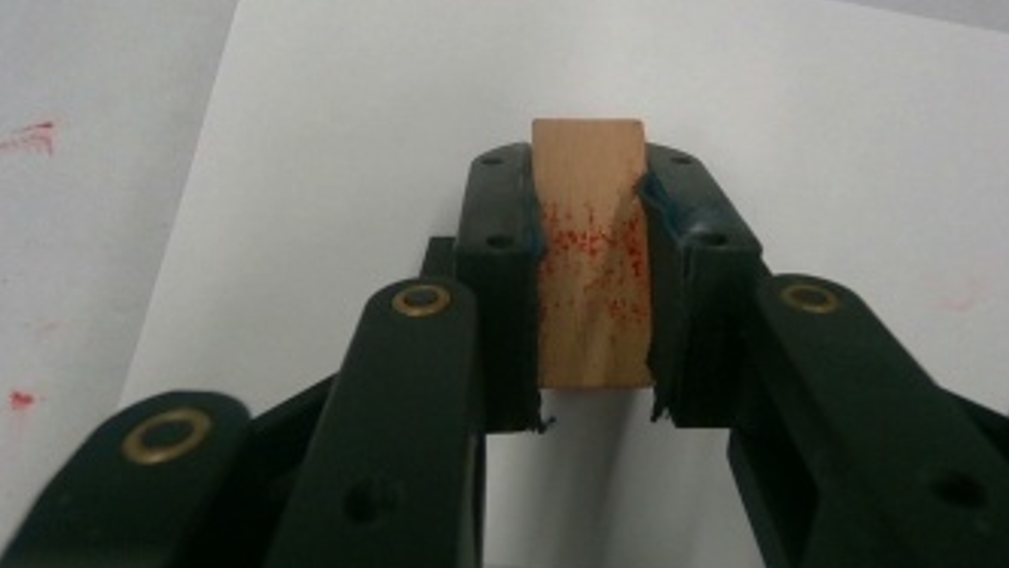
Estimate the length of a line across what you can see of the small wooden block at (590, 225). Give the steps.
Real size ~ 3.9 cm
Edges: (588, 118), (595, 385)
Size in pixels = sqrt((595 - 588)**2 + (385 - 118)**2) = 267 px
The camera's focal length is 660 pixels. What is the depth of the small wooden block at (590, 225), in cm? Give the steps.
Distance from the camera = focal length * real size / size in pixels = 660 * 3.9 / 267 = 9.6 cm
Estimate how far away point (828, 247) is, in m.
0.11
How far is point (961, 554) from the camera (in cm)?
4.7
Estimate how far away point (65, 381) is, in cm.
10.2
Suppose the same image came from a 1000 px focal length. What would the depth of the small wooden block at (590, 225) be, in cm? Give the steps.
Distance from the camera = focal length * real size / size in pixels = 1000 * 3.9 / 267 = 14.6 cm
